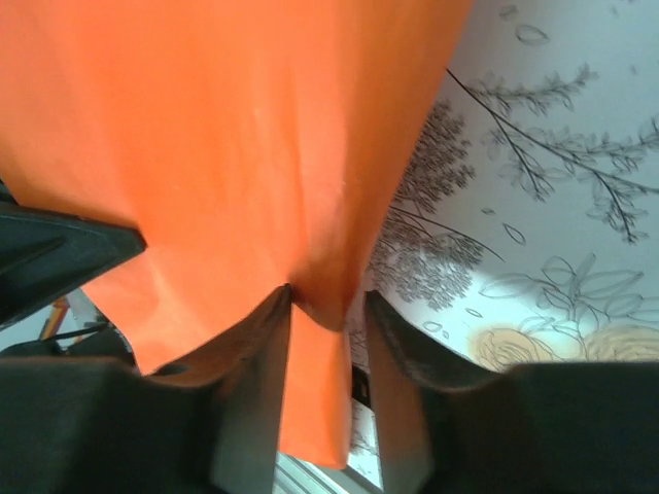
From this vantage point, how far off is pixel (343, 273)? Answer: 154 mm
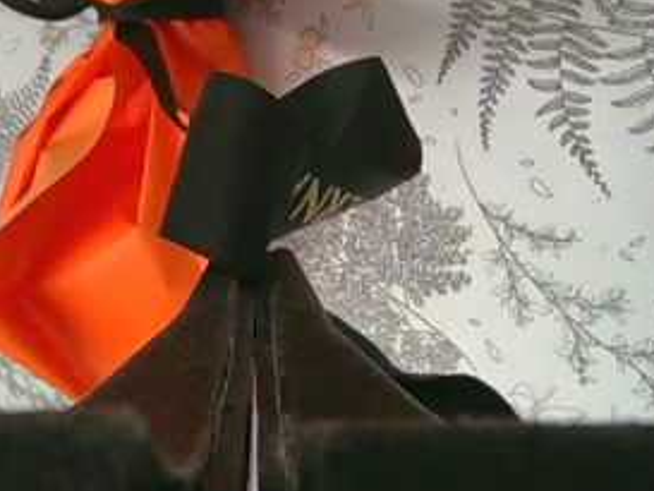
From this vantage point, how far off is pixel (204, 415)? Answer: 82 mm
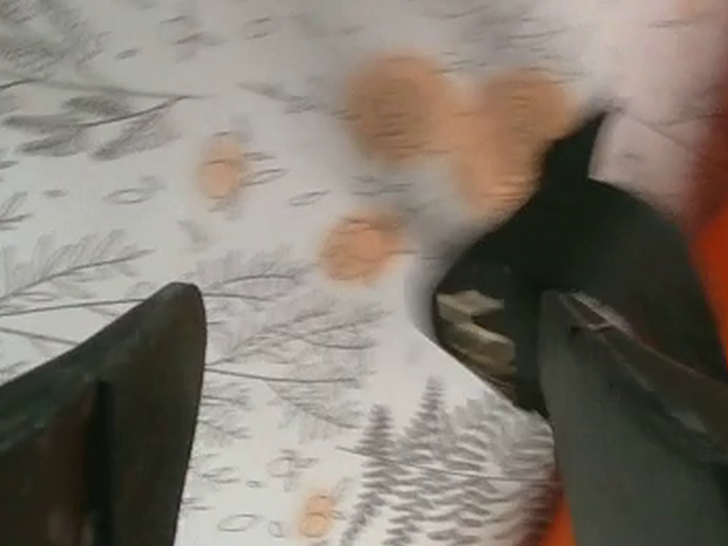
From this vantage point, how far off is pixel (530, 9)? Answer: 227 mm
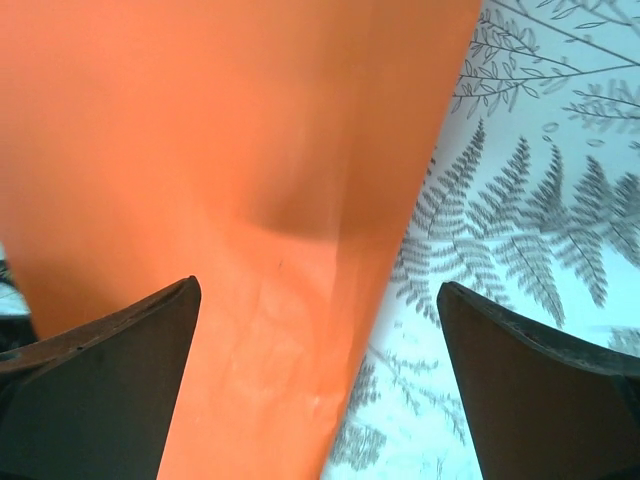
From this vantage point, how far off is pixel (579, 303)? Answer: 167 mm
